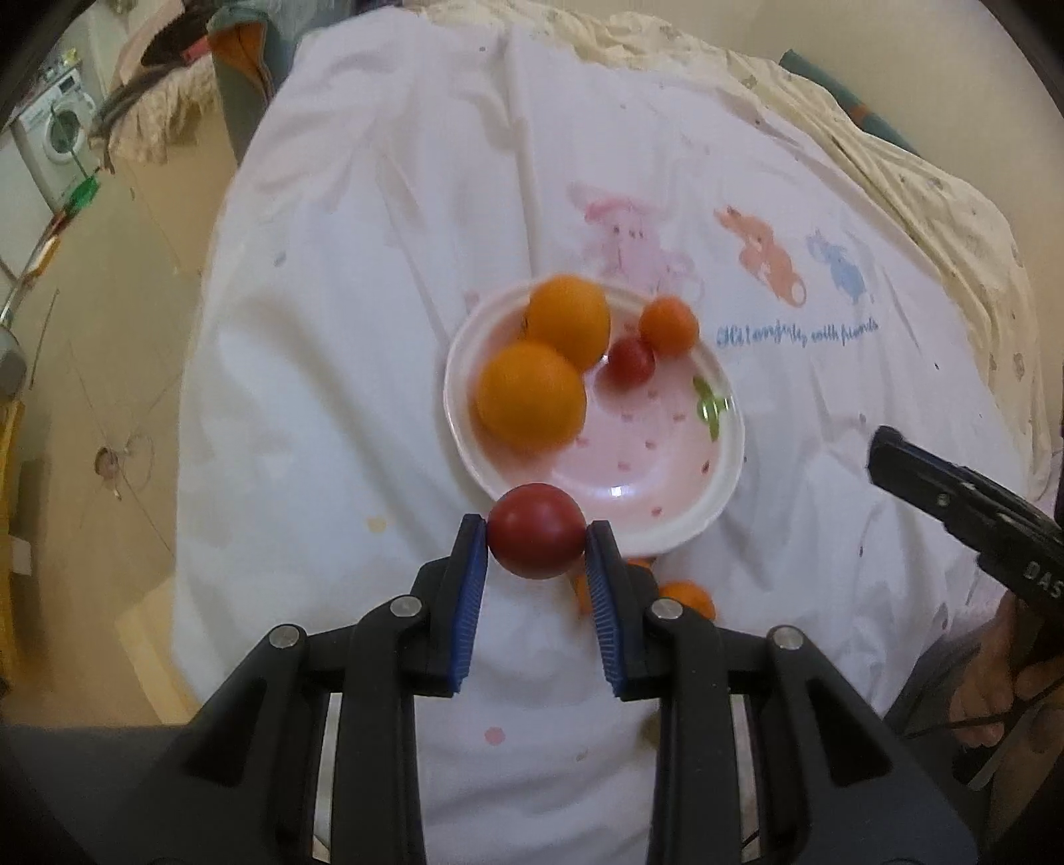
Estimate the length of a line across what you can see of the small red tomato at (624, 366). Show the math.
Physical size ≈ 3.5 cm
Edge pixels: (609, 381), (646, 347)
Size in pixels = sqrt((646 - 609)^2 + (381 - 347)^2) = 50 px
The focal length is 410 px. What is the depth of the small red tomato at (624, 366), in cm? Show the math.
Depth = focal length * physical size / size in pixels = 410 * 3.5 / 50 = 28.7 cm
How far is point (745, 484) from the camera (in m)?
0.265
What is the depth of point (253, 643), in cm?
14.9
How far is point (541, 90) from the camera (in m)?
0.404
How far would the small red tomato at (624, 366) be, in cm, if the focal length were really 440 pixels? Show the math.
Depth = focal length * physical size / size in pixels = 440 * 3.5 / 50 = 30.8 cm
